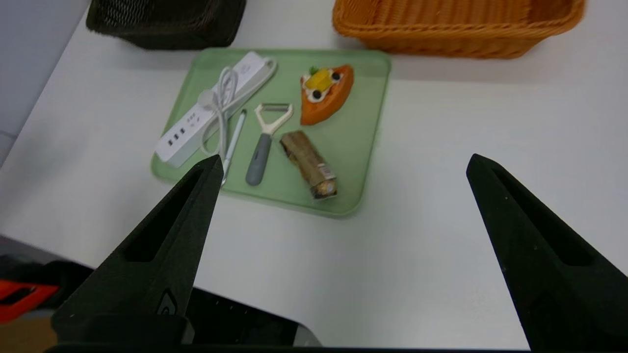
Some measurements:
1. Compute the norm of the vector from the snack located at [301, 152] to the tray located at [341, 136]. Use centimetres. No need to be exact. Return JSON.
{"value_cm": 7}
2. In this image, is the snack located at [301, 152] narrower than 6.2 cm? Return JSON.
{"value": true}
